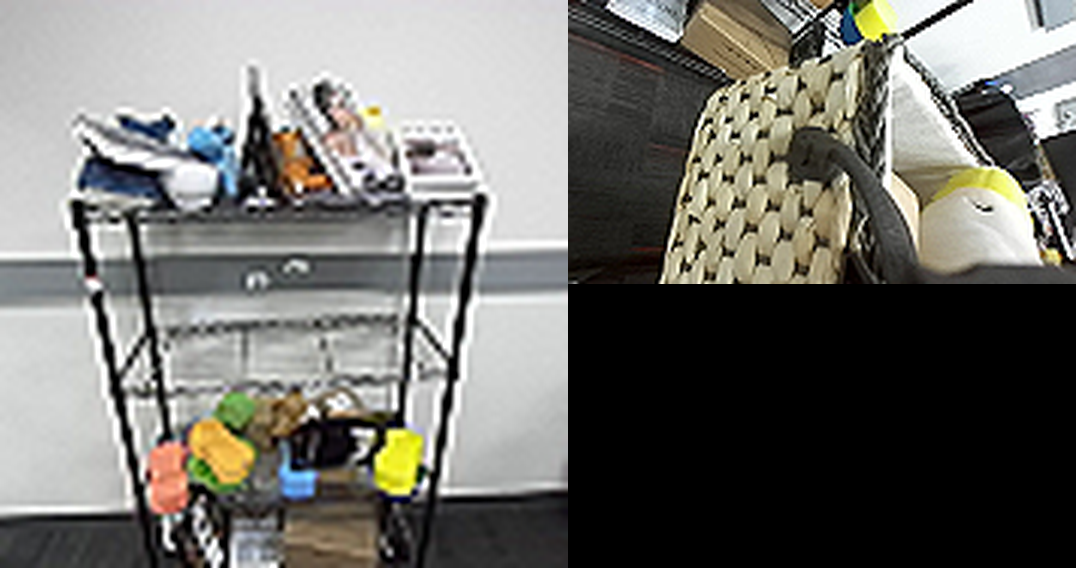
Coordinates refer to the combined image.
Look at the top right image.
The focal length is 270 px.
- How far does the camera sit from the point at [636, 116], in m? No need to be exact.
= 0.86
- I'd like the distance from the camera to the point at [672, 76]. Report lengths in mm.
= 989
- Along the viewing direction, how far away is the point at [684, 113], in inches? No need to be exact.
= 39
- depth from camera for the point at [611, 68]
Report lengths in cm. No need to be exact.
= 84
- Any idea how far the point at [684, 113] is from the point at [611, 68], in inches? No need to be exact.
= 10
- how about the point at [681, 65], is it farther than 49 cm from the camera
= Yep.
